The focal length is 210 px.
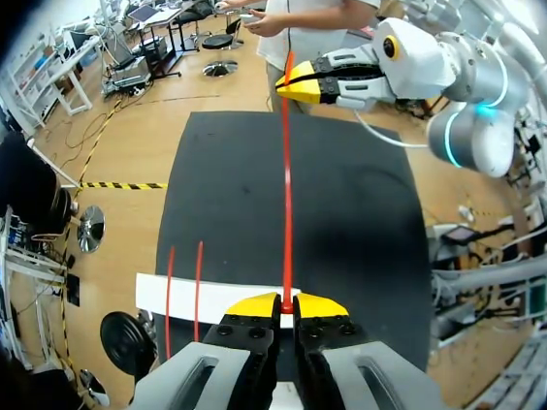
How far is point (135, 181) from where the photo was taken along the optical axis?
1.28m

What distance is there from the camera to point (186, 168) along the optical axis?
47.7 centimetres

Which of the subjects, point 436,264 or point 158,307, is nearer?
point 158,307

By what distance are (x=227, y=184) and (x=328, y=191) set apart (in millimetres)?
238

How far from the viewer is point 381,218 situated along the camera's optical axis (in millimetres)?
462

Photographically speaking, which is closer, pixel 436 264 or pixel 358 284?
pixel 358 284

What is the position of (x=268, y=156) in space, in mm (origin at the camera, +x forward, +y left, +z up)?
(503, 14, 121)

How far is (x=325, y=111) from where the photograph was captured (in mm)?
1660

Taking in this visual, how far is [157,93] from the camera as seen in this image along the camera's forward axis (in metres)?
1.64

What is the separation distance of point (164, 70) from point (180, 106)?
80.7cm

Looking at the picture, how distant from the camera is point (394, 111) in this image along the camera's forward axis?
5.800 ft

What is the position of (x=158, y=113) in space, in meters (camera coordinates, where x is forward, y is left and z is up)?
(1.532, 1.064, 0.823)

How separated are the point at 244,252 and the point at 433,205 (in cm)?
172.0

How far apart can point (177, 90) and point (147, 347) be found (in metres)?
2.08

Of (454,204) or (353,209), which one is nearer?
(353,209)

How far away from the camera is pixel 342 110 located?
169.3 cm

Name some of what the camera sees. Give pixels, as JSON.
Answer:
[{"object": "red tape", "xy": [287, 189]}]

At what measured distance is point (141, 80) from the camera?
1586 mm
